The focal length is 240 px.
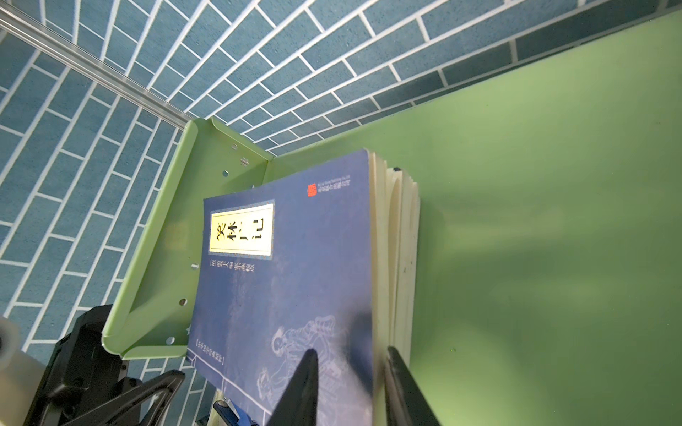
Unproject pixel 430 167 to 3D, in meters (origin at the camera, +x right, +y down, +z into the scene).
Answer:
(0.052, -0.032, 0.149)

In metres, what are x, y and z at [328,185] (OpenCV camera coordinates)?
(-0.008, -0.017, 0.116)

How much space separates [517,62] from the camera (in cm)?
32.8

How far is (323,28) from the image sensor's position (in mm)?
345

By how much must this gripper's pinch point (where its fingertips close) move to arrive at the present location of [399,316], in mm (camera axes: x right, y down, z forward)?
(26, -10, 19)

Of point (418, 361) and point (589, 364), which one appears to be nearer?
point (589, 364)

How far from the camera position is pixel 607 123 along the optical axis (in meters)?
0.103

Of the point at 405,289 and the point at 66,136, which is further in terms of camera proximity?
the point at 66,136

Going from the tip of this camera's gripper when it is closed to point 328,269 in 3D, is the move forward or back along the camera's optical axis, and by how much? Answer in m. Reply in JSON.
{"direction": "forward", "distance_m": 0.018}

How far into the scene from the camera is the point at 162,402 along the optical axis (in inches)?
7.67

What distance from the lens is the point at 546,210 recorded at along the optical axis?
10.7cm

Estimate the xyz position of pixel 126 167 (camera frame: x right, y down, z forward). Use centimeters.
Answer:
(-52.4, -12.4, 57.4)

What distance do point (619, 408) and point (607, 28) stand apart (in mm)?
389

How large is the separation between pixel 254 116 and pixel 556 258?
24.81 inches

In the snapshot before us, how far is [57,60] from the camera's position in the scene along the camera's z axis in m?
0.496

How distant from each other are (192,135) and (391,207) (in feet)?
0.683

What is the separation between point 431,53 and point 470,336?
0.367 m

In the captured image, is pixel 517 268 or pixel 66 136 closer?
pixel 517 268

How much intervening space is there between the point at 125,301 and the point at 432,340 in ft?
0.716

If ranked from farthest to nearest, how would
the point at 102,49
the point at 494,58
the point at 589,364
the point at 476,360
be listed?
the point at 102,49 → the point at 494,58 → the point at 476,360 → the point at 589,364

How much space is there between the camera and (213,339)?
0.181m

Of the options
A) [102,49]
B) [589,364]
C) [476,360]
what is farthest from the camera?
[102,49]

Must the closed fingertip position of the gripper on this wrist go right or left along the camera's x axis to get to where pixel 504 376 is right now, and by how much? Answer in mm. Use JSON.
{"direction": "right", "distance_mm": 65}

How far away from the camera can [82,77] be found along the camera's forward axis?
0.523 meters

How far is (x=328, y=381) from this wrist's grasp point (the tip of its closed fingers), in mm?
18

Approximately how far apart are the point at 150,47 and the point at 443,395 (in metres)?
0.662

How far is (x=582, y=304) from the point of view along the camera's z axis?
91mm
